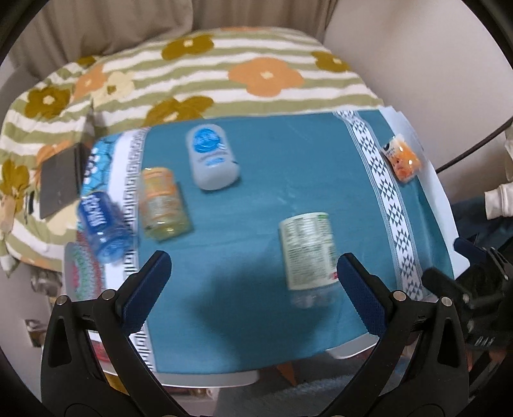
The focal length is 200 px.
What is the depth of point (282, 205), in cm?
28.2
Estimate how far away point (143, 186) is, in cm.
21.4
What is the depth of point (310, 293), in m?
0.194
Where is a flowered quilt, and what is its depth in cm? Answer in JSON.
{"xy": [230, 71], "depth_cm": 66.1}
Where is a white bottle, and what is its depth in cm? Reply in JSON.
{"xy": [214, 168], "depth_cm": 23.3}
